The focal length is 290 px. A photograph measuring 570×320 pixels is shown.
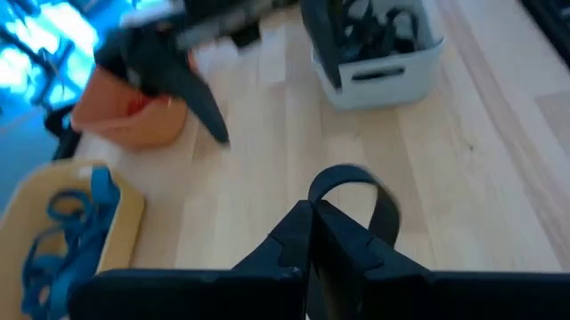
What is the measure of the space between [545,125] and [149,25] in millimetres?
379

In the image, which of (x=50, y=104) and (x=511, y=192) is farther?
(x=50, y=104)

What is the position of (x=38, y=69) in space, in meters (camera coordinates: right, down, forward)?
(-2.359, -0.885, 2.706)

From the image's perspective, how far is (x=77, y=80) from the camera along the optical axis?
2.469 metres

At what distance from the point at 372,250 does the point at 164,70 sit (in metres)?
0.168

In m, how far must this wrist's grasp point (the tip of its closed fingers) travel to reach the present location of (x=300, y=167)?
0.247

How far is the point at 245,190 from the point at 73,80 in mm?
2885

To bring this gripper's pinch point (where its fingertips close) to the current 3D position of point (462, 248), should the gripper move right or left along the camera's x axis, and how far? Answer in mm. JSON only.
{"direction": "right", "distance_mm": 152}

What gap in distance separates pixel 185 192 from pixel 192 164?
1.71 inches

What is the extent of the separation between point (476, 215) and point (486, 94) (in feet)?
0.496

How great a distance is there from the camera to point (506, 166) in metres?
0.288

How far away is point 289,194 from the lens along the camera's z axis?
342mm

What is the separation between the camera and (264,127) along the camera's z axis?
1.325ft

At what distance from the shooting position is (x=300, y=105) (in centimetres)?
40.5

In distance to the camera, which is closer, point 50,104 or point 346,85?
point 346,85

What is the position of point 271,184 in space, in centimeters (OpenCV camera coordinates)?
(-2.0, 2.7, 35.6)

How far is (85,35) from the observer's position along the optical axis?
2839 mm

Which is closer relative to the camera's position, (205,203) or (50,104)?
(205,203)

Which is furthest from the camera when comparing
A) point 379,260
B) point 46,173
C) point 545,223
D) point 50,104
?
point 50,104

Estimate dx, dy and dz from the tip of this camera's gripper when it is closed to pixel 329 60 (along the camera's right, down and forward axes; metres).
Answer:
(0.013, -0.077, 0.053)

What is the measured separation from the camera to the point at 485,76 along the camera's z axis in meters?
0.345

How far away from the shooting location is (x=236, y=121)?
1.394 ft

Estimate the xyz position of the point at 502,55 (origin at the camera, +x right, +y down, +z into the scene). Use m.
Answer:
(0.266, -0.133, 0.352)

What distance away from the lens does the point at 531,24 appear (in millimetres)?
363

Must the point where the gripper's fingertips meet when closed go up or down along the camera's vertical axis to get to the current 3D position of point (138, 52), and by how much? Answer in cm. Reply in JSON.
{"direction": "up", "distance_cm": 8.8}

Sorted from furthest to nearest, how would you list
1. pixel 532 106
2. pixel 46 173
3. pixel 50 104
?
pixel 50 104, pixel 46 173, pixel 532 106

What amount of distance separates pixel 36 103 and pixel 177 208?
9.544 feet
